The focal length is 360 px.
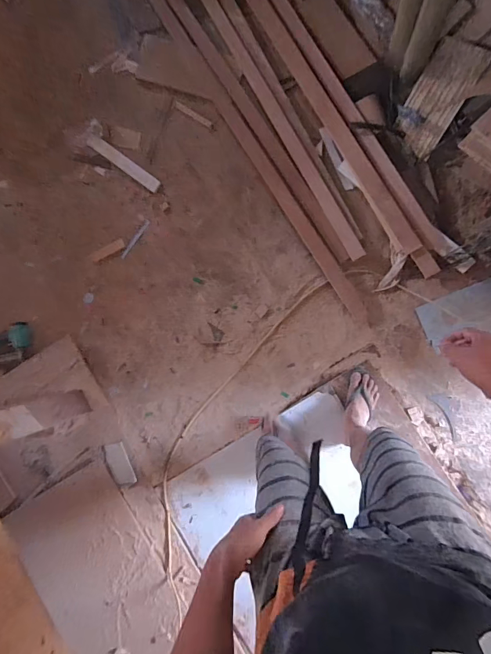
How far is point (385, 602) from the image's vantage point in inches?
11.66

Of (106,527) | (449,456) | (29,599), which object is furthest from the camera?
(106,527)

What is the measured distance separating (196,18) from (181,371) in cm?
140.5

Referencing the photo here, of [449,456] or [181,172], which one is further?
[181,172]

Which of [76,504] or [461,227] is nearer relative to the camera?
[461,227]

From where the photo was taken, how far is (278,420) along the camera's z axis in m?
1.269

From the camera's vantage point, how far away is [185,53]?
4.722 ft

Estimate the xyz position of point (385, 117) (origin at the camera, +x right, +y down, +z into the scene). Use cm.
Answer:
(49.8, -74.6, 129.4)

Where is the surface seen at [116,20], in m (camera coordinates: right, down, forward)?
(-0.524, -1.247, 1.476)

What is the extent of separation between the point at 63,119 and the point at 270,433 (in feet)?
4.928

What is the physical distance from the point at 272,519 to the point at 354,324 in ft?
2.705

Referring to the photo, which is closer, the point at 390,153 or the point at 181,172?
the point at 390,153

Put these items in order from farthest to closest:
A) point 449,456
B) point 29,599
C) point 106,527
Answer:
point 106,527
point 449,456
point 29,599

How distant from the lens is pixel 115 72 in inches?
58.27

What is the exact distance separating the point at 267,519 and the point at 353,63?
152.0 cm

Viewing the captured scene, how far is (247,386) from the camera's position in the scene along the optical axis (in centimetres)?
134.2

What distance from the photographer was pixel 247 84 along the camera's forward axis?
140.8 cm

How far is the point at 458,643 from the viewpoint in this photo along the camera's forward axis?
23.5 centimetres

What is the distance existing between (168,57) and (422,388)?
157.9cm

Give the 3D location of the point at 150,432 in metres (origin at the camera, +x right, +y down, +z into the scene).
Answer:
(-0.370, 0.409, 1.412)

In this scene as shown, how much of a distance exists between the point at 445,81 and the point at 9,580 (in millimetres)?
1836

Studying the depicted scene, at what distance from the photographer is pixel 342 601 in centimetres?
31.5

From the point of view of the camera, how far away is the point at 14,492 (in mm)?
1393
